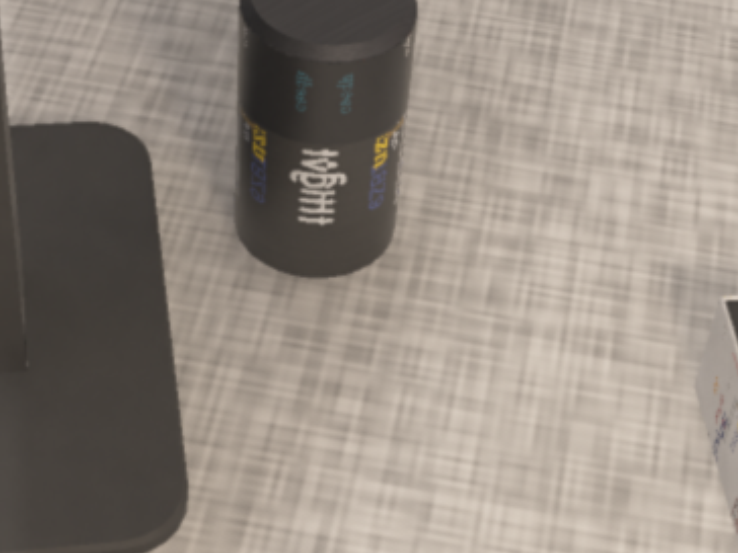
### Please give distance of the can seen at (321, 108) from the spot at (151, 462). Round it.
roughly 14 centimetres

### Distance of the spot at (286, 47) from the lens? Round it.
69 centimetres from the camera.

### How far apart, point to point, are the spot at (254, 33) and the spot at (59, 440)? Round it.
16 centimetres or so.

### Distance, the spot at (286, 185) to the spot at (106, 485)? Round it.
Looks like 13 centimetres.

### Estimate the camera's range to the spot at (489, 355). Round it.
Roughly 76 centimetres.

